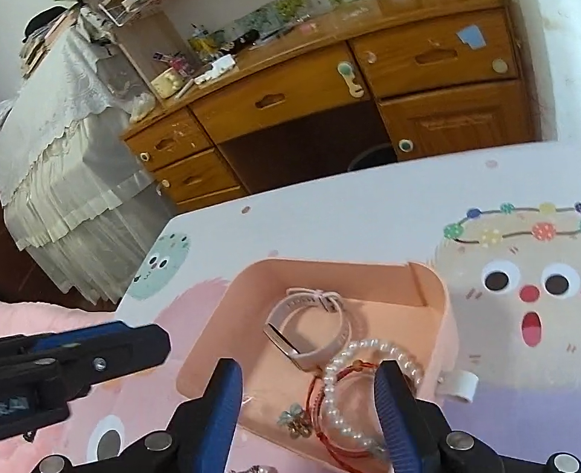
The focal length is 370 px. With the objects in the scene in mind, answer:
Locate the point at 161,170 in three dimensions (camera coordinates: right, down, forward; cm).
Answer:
(-44.7, -23.7, 122.6)

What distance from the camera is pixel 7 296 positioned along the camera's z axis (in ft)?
8.554

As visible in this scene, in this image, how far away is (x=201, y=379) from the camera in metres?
0.262

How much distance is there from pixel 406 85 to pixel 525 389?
719 mm

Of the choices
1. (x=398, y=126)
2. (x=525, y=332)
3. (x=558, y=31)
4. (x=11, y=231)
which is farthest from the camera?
(x=11, y=231)

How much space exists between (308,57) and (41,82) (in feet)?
4.004

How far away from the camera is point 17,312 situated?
46.17 inches

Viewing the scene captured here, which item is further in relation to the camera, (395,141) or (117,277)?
(117,277)

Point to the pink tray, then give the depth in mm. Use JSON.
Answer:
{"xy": [340, 268], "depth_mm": 259}

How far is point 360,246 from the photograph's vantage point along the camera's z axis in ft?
1.068

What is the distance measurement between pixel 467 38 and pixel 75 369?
79.4cm

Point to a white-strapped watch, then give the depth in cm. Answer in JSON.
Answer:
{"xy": [305, 330], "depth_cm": 28.5}

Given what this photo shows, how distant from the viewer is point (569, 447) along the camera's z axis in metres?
0.133

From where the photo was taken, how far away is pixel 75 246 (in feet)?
5.270

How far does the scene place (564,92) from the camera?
0.335 meters

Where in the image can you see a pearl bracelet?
(351, 384)

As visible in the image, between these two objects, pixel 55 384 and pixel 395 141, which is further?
pixel 395 141

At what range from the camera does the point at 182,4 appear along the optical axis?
4.101 feet

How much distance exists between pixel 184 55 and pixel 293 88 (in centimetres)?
76.7

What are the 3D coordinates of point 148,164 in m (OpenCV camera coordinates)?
(-0.497, -0.262, 1.221)
